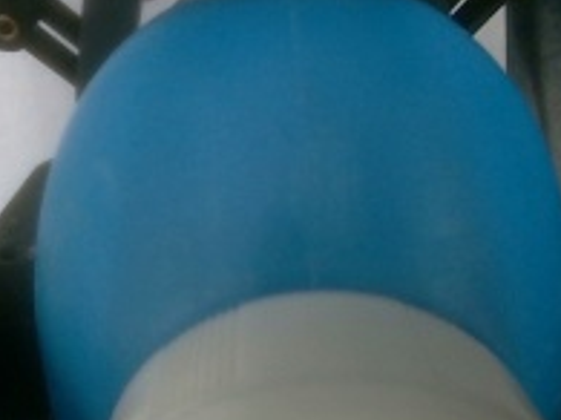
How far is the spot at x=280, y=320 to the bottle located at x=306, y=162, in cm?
1.6 centimetres
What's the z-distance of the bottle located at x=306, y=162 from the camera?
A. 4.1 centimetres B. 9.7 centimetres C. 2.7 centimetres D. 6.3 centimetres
D
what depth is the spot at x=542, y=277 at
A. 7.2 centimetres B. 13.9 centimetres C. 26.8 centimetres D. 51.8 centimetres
A
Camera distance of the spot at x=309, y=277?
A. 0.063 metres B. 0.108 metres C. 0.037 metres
A
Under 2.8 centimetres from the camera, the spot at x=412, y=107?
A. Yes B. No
B
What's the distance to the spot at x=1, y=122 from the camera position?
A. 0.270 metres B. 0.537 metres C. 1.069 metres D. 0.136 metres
A
